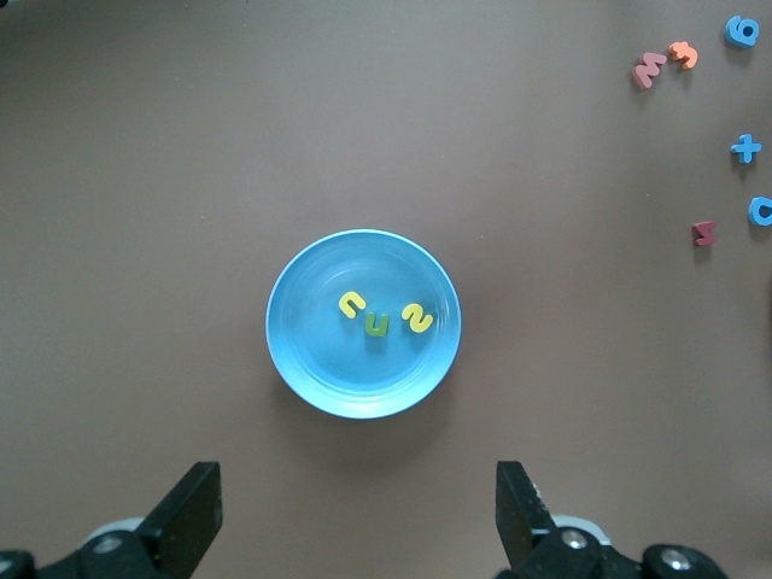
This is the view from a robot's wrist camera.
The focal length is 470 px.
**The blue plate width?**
Close to 19.5cm.

